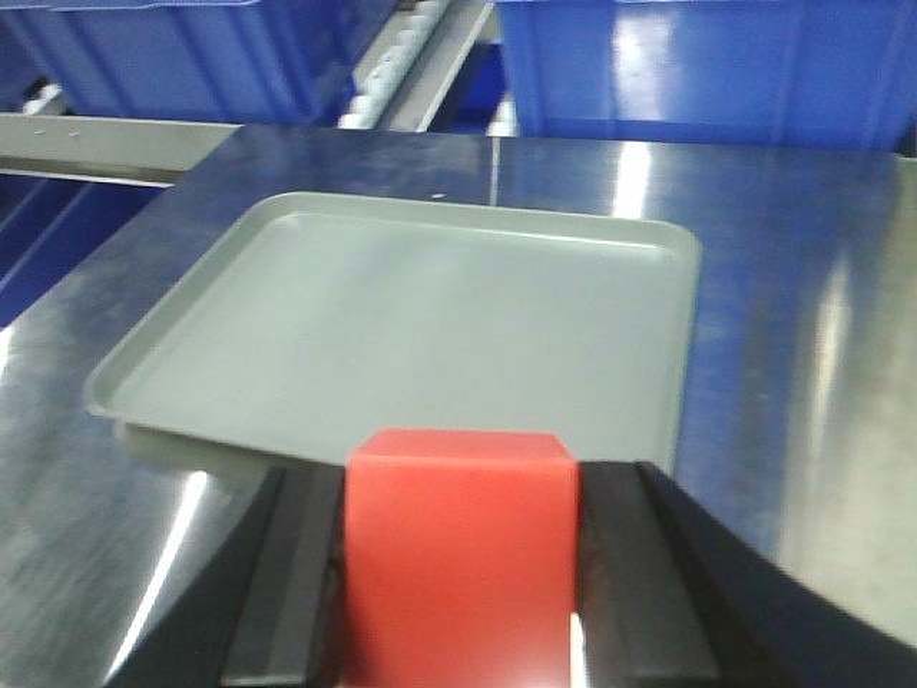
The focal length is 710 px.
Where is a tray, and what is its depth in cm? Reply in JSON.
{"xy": [338, 318], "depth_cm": 45.3}
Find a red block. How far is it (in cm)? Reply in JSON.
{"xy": [460, 519], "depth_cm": 9.7}
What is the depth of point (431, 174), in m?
0.58
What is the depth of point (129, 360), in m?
0.44
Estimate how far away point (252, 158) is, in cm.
63.6
